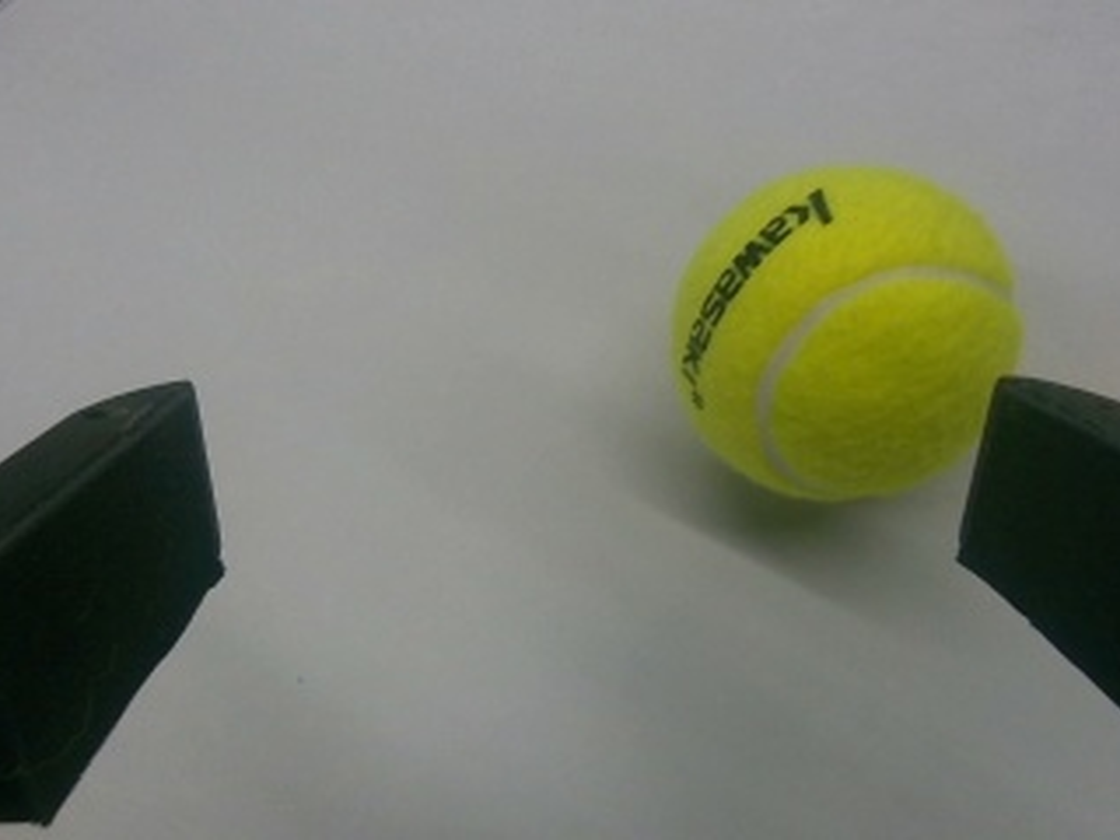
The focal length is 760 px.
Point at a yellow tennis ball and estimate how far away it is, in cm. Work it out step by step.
Pixel: (845, 330)
Edges: (673, 334), (1020, 334)
Size in the image = 1020 - 673 = 347 px
Physical size ≈ 6.0 cm
Distance = focal length · physical size / size in the image = 760 · 6.0 / 347 = 13.1 cm
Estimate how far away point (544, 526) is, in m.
0.183
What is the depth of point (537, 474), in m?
0.190
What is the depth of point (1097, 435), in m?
0.071
